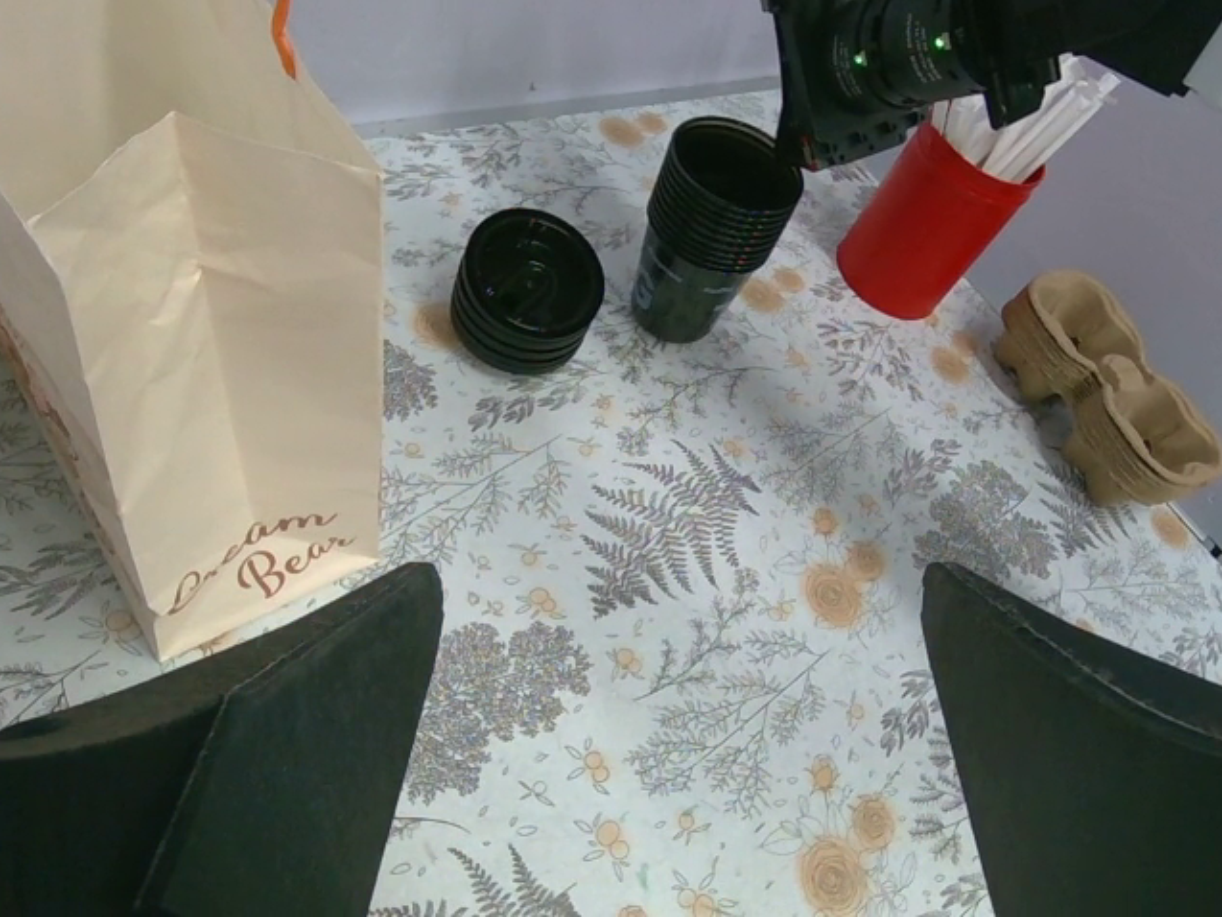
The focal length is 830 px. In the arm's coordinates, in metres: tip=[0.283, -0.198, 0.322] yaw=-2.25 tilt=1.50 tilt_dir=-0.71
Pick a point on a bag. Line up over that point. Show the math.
Bag: pixel (141, 173)
Going straight down, the gripper lands at: (457, 864)
Gap right in the image ≈ -0.137 m
Gap up in the image ≈ 0.118 m
Image right, in the arm's axes = (cos(yaw), sin(yaw)) = (cos(-2.25), sin(-2.25)) = (-0.628, -0.778)
Image up, in the arm's axes = (-sin(yaw), cos(yaw)) = (0.778, -0.628)
Move = gap right × image right + gap up × image up = -0.137 × (-0.628, -0.778) + 0.118 × (0.778, -0.628) = (0.178, 0.032) m
New position = tip + move = (0.283, -0.198) + (0.178, 0.032) = (0.461, -0.166) m
Distance to move = √(0.178² + 0.032²) = 0.181 m
Lined up to begin with (within 0.02 m)? 0.181 ≥ 0.02, so no
